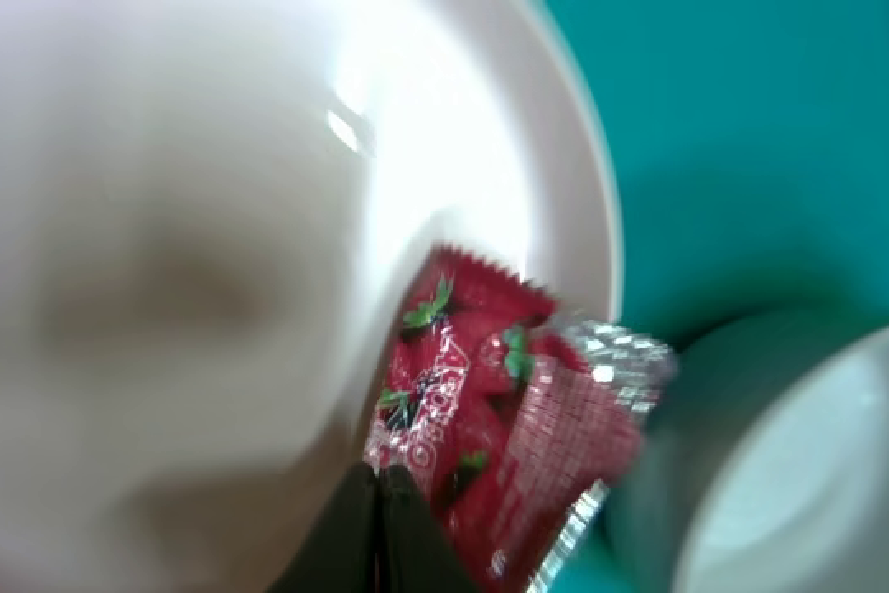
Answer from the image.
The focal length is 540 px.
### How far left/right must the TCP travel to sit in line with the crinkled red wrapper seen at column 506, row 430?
That's 2.8cm right.

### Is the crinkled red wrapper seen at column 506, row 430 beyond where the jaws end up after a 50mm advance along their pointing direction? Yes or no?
no

